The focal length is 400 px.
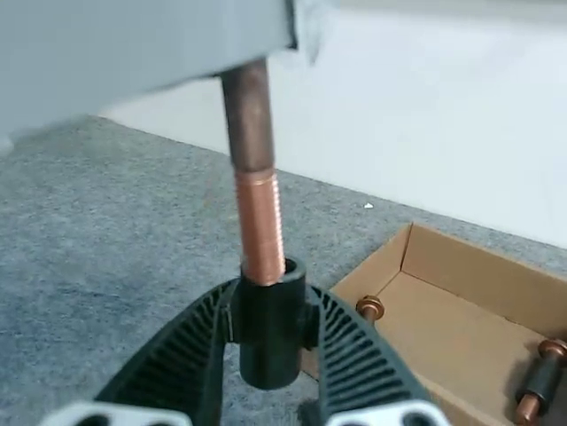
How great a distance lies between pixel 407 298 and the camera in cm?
32.9

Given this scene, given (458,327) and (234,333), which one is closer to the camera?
(234,333)

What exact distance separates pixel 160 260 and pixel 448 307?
0.250m

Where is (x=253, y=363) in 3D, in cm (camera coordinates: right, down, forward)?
(-1.1, 4.3, 11.4)

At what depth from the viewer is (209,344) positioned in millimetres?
95

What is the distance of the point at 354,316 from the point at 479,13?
381 millimetres

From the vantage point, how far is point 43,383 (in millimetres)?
246

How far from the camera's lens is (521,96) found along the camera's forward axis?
15.22 inches

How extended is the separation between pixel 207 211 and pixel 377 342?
1.206 ft

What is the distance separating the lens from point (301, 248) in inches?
15.34

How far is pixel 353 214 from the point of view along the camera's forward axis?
0.457 metres

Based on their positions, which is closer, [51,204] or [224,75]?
[224,75]

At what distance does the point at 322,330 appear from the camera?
0.101 m

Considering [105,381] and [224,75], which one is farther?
[105,381]

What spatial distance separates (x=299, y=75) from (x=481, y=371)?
37.1 cm

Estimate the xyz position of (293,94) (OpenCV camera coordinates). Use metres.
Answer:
(0.000, -0.150, 0.504)

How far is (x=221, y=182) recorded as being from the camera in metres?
0.511

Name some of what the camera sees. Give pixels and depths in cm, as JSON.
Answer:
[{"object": "black sleeve", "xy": [267, 351], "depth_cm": 11.1}]
